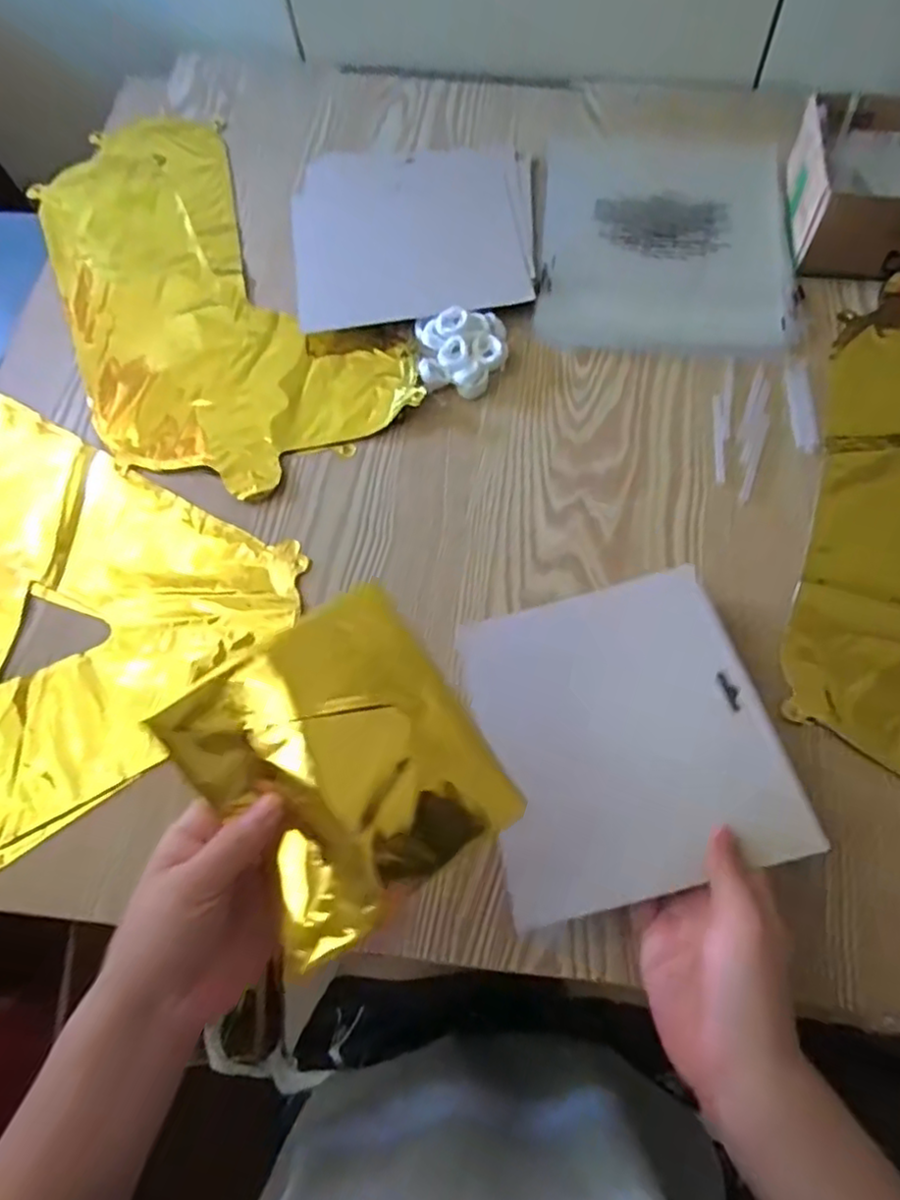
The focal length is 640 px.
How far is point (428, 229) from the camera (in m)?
0.55
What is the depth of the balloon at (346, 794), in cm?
30.6
